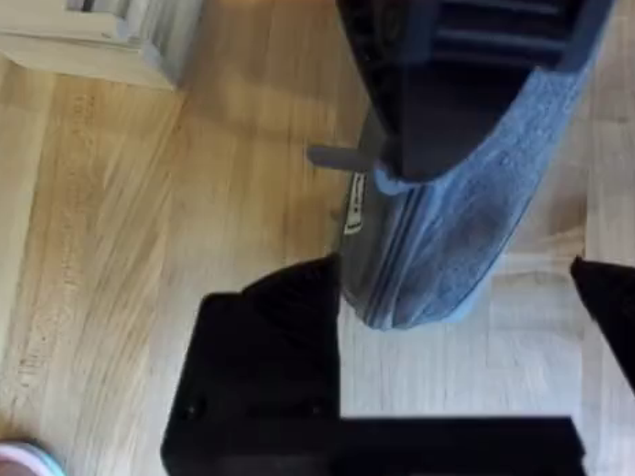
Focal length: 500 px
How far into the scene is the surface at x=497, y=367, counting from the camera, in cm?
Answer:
24.7cm.
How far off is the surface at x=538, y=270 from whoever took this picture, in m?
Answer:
0.252m.
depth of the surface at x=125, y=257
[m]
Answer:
0.300m.
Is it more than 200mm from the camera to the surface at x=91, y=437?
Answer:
Yes.
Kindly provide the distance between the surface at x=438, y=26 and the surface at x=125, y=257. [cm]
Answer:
26.0cm.
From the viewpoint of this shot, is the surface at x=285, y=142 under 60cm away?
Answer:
Yes.
